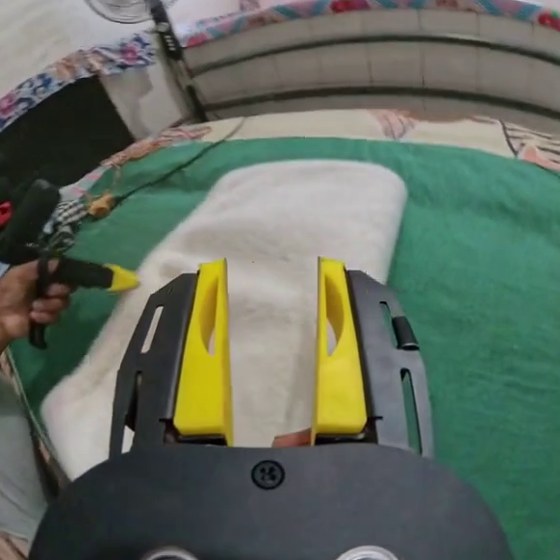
Comparing how far point <325, 373> and point <242, 89> are from the camera, the farther is point <242, 89>.
The camera sees point <358, 82> at a depth of 111.4 cm.
Of point <466, 260> and point <364, 381>, nearest the camera position is point <364, 381>.
In the real scene, point <143, 58> and point <466, 260> are separated by 192.0 cm, point to point.
The distance of point <364, 381> from point <242, 89> is about 183.5 cm.
